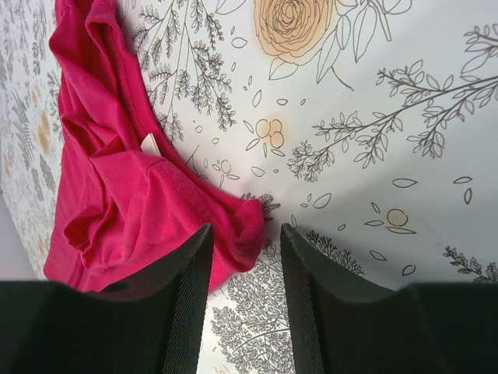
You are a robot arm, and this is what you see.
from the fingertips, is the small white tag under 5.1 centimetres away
no
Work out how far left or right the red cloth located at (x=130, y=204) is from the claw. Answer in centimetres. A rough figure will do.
8 centimetres left
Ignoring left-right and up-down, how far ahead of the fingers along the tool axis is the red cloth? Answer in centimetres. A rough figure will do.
5 centimetres
